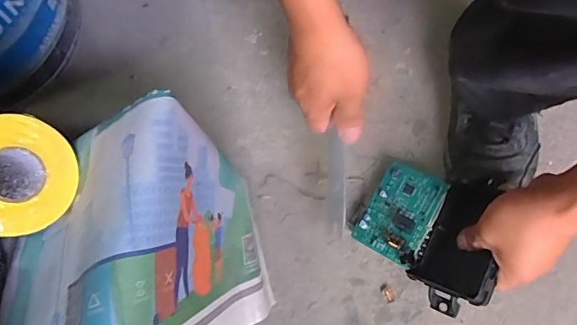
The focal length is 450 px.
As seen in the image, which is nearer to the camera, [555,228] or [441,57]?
[555,228]

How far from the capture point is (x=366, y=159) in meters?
0.526

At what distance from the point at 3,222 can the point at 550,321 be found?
50.6 cm

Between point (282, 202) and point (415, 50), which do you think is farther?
point (415, 50)

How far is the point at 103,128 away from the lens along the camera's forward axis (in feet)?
0.883

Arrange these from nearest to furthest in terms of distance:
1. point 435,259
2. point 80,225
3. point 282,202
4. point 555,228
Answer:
1. point 80,225
2. point 555,228
3. point 435,259
4. point 282,202

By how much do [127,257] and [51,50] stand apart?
0.424m

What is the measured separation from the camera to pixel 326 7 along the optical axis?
34.5 centimetres

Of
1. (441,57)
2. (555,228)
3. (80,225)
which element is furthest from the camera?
(441,57)

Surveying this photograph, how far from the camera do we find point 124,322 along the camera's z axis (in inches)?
8.38

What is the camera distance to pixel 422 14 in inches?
23.31

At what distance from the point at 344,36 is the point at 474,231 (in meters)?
0.213

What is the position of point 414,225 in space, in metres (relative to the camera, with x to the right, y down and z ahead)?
(0.131, 0.065, 0.463)

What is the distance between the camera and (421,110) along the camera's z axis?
549 millimetres

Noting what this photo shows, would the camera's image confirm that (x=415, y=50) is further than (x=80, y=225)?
Yes

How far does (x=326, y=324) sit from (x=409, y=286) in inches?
3.85

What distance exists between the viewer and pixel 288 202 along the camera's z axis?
20.08 inches

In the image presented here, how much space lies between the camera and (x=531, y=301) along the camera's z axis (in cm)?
47.4

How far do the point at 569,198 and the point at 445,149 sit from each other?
0.197 m

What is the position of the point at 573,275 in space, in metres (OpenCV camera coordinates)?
(0.306, 0.121, 0.479)

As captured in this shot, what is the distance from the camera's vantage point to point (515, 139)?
48.1 cm

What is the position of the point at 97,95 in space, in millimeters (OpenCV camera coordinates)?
(-241, -85, 564)

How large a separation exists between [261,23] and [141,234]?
425 millimetres
